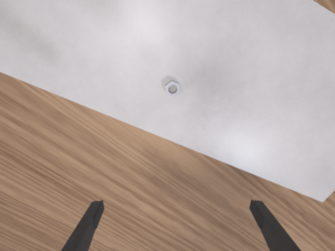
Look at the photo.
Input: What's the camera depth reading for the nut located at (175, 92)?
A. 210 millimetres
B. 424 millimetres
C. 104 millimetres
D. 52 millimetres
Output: A
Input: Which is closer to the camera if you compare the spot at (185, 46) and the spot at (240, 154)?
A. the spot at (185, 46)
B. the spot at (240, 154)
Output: A
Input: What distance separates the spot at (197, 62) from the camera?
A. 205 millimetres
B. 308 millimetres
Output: A
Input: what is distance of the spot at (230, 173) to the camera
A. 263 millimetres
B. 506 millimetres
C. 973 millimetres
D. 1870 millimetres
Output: A
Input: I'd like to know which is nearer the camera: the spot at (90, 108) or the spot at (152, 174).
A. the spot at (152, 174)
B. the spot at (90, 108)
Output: B
